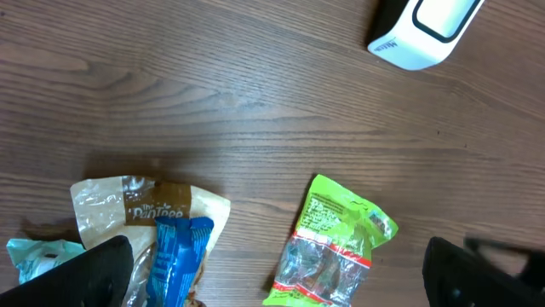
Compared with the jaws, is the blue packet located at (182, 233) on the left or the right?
left
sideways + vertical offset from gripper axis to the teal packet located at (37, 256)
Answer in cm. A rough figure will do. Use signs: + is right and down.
(-22, 13)
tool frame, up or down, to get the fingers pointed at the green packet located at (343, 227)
down
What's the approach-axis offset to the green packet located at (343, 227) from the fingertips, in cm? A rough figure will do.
23
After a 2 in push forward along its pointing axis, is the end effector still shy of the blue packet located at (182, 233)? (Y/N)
Y.
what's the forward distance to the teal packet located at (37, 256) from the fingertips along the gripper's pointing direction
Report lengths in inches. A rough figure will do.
5
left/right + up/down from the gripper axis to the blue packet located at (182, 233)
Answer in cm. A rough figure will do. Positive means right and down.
(-9, 12)
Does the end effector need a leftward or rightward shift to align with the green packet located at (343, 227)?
right
